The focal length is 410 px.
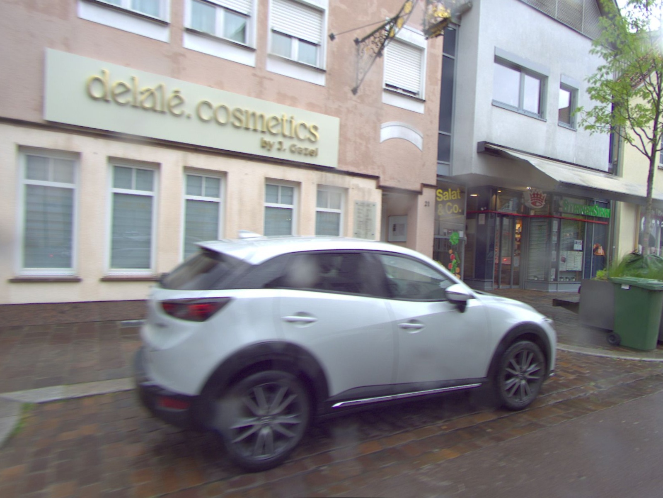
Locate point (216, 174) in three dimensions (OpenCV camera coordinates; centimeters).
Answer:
(-211, -132, 760)

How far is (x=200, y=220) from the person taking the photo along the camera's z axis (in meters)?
7.53

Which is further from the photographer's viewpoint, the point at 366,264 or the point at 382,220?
the point at 382,220

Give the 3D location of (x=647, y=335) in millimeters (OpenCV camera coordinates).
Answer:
(4865, 1286, 6120)

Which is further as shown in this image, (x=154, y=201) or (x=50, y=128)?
(x=154, y=201)

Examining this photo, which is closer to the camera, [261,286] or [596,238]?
[261,286]

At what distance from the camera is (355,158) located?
29.3ft

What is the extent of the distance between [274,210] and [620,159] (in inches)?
487

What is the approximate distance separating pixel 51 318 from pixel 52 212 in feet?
5.11

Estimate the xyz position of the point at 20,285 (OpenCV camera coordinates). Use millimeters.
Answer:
(-4518, 510, 6091)

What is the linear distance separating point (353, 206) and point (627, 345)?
549 centimetres

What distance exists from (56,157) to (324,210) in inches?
188

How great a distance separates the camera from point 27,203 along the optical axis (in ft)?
20.5

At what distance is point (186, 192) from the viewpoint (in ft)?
24.1

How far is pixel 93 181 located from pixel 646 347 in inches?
353

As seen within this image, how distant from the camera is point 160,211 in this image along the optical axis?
701cm

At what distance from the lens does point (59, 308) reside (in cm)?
632

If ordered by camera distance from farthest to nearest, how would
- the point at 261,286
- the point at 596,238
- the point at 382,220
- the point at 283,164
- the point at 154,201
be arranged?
the point at 596,238 > the point at 382,220 > the point at 283,164 > the point at 154,201 > the point at 261,286

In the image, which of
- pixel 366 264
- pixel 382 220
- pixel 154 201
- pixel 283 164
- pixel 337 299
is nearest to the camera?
pixel 337 299

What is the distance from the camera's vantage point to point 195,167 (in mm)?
7396

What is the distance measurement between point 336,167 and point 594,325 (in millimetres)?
5721

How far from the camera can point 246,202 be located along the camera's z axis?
7.75 metres

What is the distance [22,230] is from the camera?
20.6ft
